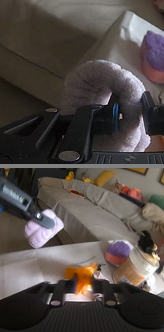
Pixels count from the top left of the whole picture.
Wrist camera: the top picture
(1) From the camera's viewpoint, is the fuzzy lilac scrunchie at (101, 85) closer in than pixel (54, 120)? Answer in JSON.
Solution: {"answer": false}
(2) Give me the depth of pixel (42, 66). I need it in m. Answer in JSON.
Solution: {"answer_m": 0.644}
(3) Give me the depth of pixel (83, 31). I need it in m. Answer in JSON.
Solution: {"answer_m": 0.537}
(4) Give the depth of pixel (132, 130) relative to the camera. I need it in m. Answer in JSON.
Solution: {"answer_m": 0.123}
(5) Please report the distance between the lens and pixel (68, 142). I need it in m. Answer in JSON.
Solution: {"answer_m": 0.076}
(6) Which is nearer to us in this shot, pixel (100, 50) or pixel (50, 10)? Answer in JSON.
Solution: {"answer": "pixel (100, 50)"}
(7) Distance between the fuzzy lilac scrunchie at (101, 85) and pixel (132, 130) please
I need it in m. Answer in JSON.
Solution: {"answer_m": 0.034}
